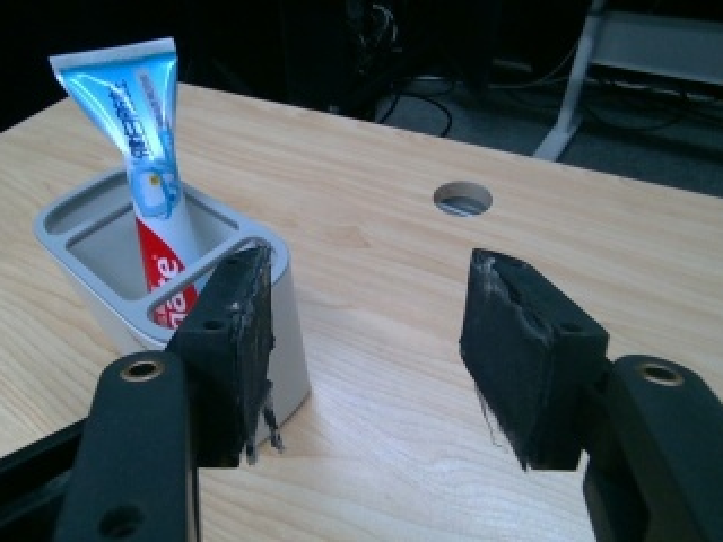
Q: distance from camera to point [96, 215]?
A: 28.1 centimetres
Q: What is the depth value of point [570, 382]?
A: 7.5 centimetres
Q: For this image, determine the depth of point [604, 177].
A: 44.2 centimetres
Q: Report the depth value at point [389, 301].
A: 35.4 centimetres
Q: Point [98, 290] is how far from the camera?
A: 21.8 centimetres
